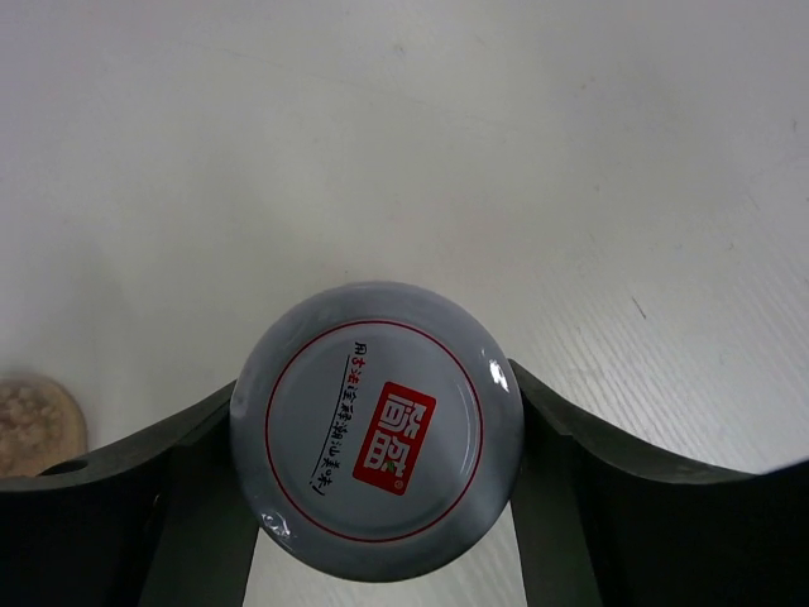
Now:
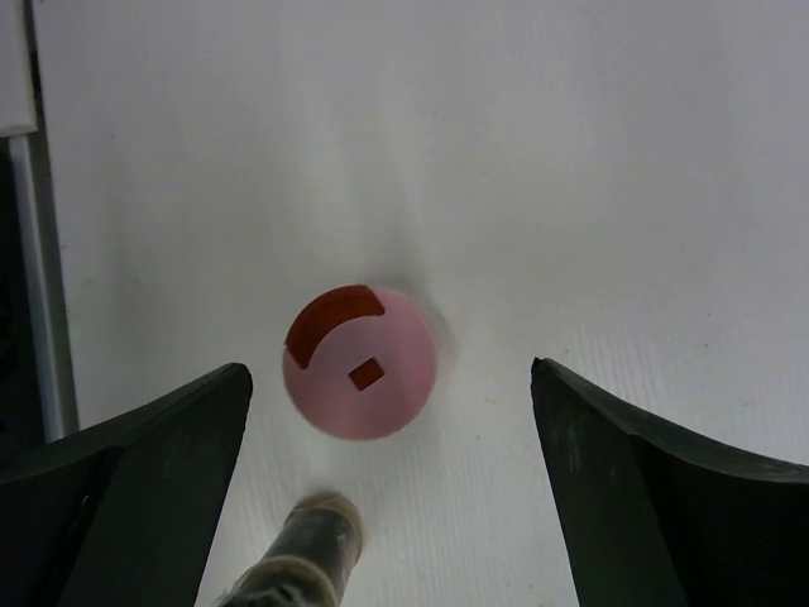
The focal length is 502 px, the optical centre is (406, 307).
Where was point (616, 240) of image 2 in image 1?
[213, 231]
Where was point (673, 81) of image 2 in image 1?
[218, 44]
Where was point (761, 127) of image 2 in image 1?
[322, 51]
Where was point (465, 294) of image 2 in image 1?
[78, 354]
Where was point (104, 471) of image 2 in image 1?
on the gripper
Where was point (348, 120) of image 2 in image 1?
out of view
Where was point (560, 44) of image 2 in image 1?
[95, 56]
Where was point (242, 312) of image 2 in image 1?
out of view
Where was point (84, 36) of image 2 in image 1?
out of view
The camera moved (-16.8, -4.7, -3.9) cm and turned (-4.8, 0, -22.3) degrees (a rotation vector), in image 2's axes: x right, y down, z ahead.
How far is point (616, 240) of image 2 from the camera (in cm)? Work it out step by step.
Same point in image 1: (213, 231)
Lens distortion: small
With the camera's turn undone = (213, 231) rotated by (4.8, 0, 22.3) degrees = (261, 119)
Shift in x = 261 - 616 = -355 px
Pixels from centre = 261 - 406 = -145 px
Depth = (focal length · move right - pixels from centre · move ahead) / shift = (502 · (-16.8) - (-145) · (-3.9)) / (-355) = (-8433.6 - 565.5) / (-355) = -8999.1 / (-355) = 25.3 cm
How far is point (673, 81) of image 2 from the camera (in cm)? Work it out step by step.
Same point in image 1: (218, 44)
Lens distortion: small
With the camera's turn undone = (218, 44) rotated by (4.8, 0, 22.3) degrees = (336, -67)
Shift in x = 336 - 673 = -337 px
Pixels from centre = 336 - 406 = -70 px
Depth = (focal length · move right - pixels from centre · move ahead) / shift = (502 · (-16.8) - (-70) · (-3.9)) / (-337) = (-8433.6 - 273) / (-337) = -8706.6 / (-337) = 25.8 cm
